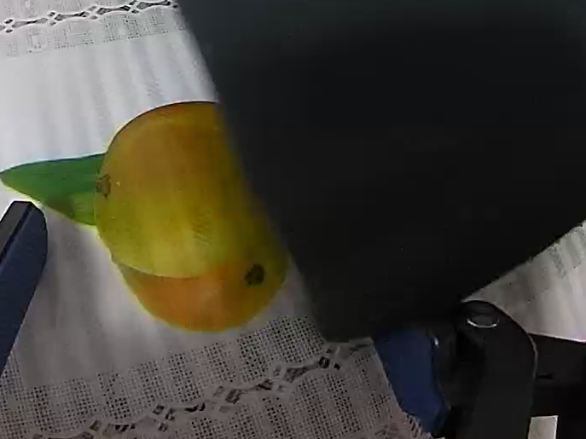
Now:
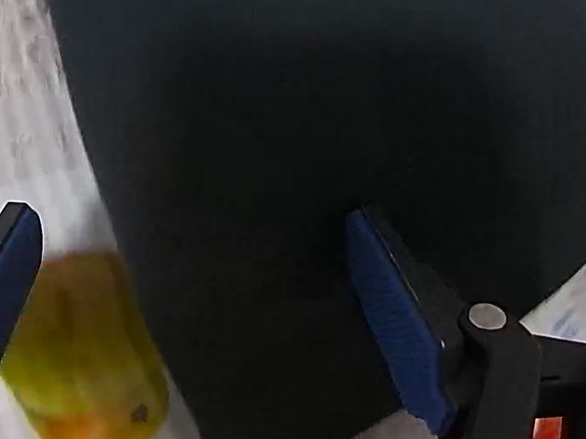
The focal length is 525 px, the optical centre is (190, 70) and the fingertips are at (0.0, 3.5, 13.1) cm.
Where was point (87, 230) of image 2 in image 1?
[200, 84]
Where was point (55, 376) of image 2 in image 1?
[159, 229]
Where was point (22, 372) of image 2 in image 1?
[120, 223]
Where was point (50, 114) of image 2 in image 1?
out of view
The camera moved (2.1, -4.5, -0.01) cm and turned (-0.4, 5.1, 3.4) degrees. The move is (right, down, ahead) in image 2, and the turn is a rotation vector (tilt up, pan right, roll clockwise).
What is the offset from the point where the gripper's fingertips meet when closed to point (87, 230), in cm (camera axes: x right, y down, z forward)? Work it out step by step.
Same point in image 1: (200, 84)
Lens distortion: small
With the camera's turn undone = (200, 84) rotated by (0.4, -5.1, -3.4) degrees = (154, 81)
Parallax in y = 81 - 230 = -149 px
Pixels from centre = 81 - 70 = 11 px
Depth = (focal length * move down - pixels from centre * move ahead) / parallax = (525 * (-4.5) - 11 * (-0.01)) / (-149) = (-2362.5 - (-0.11)) / (-149) = -2362.39 / (-149) = 15.9 cm
Right of the camera: about -3.3 cm
Down from the camera: about 5.0 cm
From the fingertips = (right, down, depth) - fingertips = (-3.3, 5.0, 15.9) - (0.0, 3.5, 13.1) = (-3.3, 1.5, 2.8) cm
If I closed now, would that point be between the fingertips? no
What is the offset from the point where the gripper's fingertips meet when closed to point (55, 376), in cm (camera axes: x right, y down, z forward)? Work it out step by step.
Same point in image 1: (159, 229)
Lens distortion: too large to triangulate
Depth by eye: about 12.2 cm
Right of the camera: about -3.7 cm
Down from the camera: about 8.3 cm
From the fingertips = (right, down, depth) - fingertips = (-3.7, 8.3, 12.2) - (0.0, 3.5, 13.1) = (-3.7, 4.8, -0.9) cm
If I closed now, would that point be between the fingertips? no
